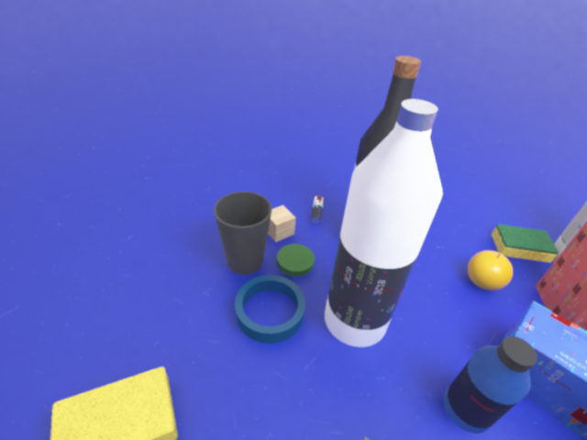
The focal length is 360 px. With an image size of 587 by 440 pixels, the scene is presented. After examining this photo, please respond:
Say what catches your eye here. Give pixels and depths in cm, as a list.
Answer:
- cup [243, 239]: 49.0 cm
- bottle [490, 384]: 34.7 cm
- sponge [524, 243]: 60.8 cm

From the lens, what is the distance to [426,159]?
1.030 ft

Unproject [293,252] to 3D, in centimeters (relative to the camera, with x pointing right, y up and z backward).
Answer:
(-0.1, -5.2, -57.8)

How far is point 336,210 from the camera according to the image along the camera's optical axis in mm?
687

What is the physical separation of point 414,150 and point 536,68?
1.572m

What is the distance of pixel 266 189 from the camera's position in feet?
2.379

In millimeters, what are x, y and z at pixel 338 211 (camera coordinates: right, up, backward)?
(87, 17, -686)

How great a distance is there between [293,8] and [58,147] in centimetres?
174.3

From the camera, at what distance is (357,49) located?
1527 millimetres

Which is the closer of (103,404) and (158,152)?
(103,404)

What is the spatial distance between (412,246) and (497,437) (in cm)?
24.6

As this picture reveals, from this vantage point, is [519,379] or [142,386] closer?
[519,379]

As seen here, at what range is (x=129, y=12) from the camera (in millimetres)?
1771

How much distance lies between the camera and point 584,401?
1.257ft

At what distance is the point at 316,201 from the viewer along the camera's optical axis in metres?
0.676

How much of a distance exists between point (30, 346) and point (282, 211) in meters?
0.391

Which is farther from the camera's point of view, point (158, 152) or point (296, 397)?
point (158, 152)

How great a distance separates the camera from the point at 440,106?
43.49 inches
